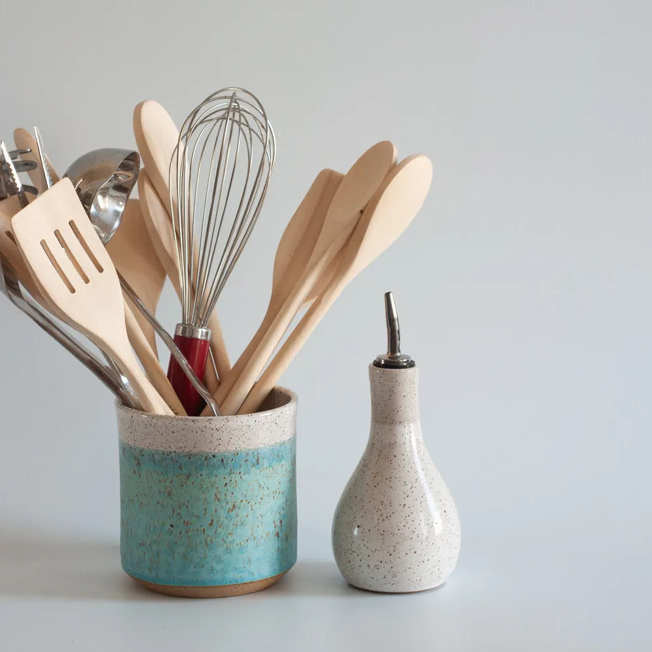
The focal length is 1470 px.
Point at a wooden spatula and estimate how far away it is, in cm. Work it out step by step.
Pixel: (317, 262)
Opposite edges: (224, 414), (387, 143)
Apparent span = √((387 − 224)² + (414 − 143)²) = 316 px
Physical span ≈ 20.6 cm
Distance = focal length × physical span ÷ apparent span = 1470 × 20.6 ÷ 316 = 95.8 cm
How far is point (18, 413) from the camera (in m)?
1.125
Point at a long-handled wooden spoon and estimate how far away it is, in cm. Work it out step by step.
Pixel: (158, 173)
Opposite edges: (142, 102), (215, 389)
Apparent span = √((215 − 142)² + (389 − 102)²) = 296 px
Physical span ≈ 20.1 cm
Distance = focal length × physical span ÷ apparent span = 1470 × 20.1 ÷ 296 = 99.8 cm
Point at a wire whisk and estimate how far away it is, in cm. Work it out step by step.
Pixel: (214, 208)
Opposite edges: (187, 412), (234, 90)
Apparent span = √((234 − 187)² + (412 − 90)²) = 325 px
Physical span ≈ 23.0 cm
Distance = focal length × physical span ÷ apparent span = 1470 × 23.0 ÷ 325 = 104.0 cm
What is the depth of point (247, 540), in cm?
93.6
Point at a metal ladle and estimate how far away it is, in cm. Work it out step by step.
Pixel: (105, 216)
Opposite edges: (89, 151), (215, 414)
Apparent span = √((215 − 89)² + (414 − 151)²) = 292 px
Physical span ≈ 19.2 cm
Distance = focal length × physical span ÷ apparent span = 1470 × 19.2 ÷ 292 = 96.7 cm
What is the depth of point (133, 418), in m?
0.932
